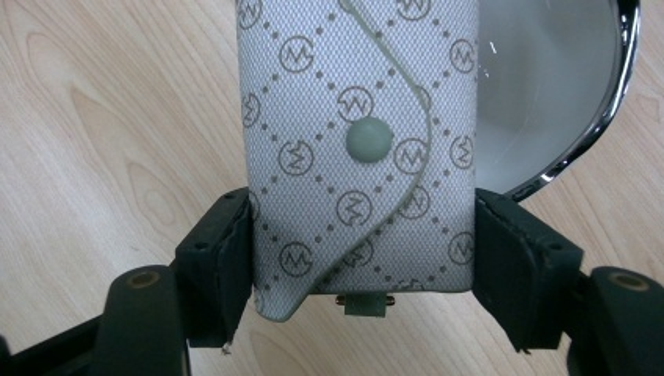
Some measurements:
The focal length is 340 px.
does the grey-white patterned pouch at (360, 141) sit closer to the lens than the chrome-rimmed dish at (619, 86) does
Yes

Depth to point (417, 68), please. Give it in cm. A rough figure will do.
8

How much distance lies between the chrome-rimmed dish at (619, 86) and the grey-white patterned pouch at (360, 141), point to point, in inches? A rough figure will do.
3

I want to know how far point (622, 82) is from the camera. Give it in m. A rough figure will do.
0.10

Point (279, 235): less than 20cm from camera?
Yes

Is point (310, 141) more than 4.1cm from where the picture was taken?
Yes

